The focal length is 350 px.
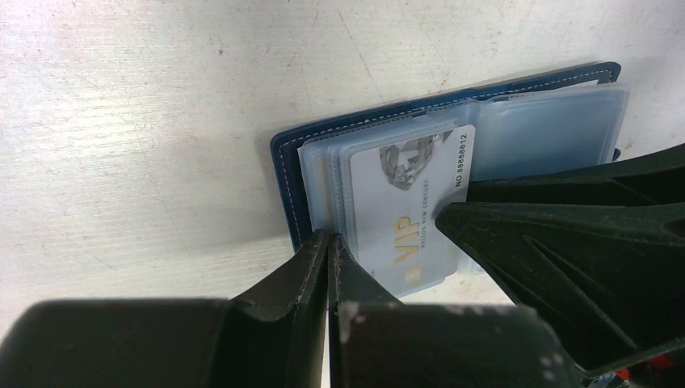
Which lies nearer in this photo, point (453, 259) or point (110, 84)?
point (110, 84)

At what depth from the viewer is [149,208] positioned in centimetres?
13.1

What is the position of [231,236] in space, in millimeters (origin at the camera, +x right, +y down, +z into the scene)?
(-47, 16, 150)

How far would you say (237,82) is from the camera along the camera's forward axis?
11.7cm

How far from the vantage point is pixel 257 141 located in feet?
0.43

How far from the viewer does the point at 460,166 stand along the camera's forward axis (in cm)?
14.7

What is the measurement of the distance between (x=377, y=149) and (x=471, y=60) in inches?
2.13

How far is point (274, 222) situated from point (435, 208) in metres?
0.07

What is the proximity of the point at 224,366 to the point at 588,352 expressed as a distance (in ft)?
0.48

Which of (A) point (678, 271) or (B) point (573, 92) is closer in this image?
(A) point (678, 271)

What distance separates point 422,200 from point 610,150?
3.85 inches

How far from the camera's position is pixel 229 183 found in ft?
0.45

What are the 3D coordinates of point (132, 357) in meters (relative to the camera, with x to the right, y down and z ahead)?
(-0.018, 0.014, 0.030)

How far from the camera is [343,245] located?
12.3 cm

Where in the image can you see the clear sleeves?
[557, 129]

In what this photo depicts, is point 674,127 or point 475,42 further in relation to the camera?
point 674,127

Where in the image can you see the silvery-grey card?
(388, 203)

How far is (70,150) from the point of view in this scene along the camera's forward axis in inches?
4.45

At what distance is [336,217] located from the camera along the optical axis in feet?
0.47
